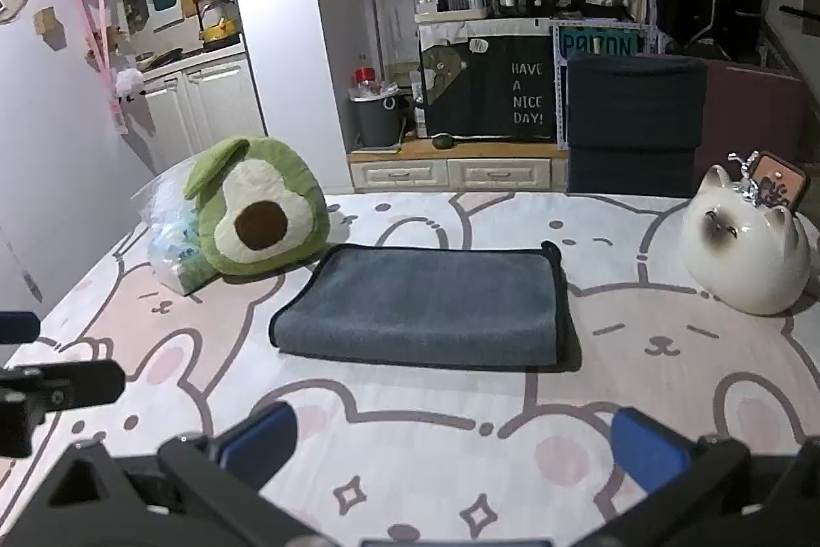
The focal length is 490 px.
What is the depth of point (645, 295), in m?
0.506
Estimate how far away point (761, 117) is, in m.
1.580
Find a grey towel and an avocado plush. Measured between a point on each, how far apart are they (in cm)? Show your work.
Grey towel: pixel (374, 305), depth ≈ 51.5 cm
Avocado plush: pixel (260, 202), depth ≈ 57.4 cm
Difference in the image plane ≈ 20.5 cm
Depth difference = 57.4 − 51.5 = 5.9 cm
Total distance = √(difference in the image plane² + depth difference²) = √(20.5² + 5.9²) = 21.3 cm
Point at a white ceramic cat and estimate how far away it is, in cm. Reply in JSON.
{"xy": [745, 252], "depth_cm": 43.5}
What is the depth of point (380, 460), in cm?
37.8
